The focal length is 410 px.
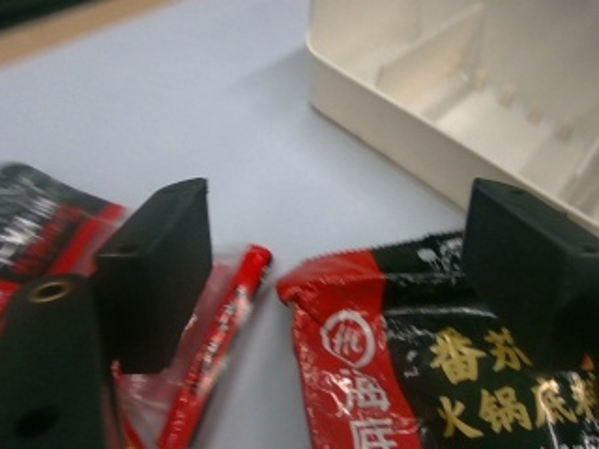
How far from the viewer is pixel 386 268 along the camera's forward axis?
197 mm

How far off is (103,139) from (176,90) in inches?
2.64

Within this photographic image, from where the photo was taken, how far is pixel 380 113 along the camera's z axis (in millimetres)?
248

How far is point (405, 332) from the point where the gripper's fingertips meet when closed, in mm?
106

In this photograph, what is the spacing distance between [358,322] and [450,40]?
222 millimetres

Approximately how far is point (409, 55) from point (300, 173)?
10.2 cm

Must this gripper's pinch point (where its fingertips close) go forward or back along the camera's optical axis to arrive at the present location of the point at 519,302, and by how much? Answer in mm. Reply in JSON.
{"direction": "back", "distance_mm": 22}

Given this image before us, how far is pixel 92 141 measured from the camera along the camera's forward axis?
10.62 inches

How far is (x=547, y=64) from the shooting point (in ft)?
0.938

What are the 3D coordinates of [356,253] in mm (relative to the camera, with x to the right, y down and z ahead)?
(29, 15, 208)

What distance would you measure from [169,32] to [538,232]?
1.164ft

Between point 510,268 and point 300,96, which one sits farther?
point 300,96

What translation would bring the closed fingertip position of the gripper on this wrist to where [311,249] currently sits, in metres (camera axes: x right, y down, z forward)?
(-0.001, 0.019, 0.126)

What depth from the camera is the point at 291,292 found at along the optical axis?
182 mm

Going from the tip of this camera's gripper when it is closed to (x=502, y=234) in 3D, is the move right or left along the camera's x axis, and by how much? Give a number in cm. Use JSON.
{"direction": "right", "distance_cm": 3.7}

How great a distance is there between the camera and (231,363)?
0.193 m

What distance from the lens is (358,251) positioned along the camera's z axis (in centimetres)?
21.1

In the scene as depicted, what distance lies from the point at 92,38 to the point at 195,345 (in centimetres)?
28.6

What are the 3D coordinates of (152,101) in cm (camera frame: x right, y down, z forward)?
(-10.6, -8.9, 29.6)

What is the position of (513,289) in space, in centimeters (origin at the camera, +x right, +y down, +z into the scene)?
(4.7, 1.4, 8.7)

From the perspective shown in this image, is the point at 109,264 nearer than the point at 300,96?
Yes

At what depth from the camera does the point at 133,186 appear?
0.250m

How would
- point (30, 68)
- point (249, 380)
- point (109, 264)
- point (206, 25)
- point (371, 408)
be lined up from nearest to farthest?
1. point (109, 264)
2. point (371, 408)
3. point (249, 380)
4. point (30, 68)
5. point (206, 25)

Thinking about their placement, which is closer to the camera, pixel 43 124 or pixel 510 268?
pixel 510 268

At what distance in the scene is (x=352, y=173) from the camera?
0.270m

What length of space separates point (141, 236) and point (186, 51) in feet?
0.988

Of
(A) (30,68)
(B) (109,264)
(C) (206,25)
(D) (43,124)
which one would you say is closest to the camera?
(B) (109,264)
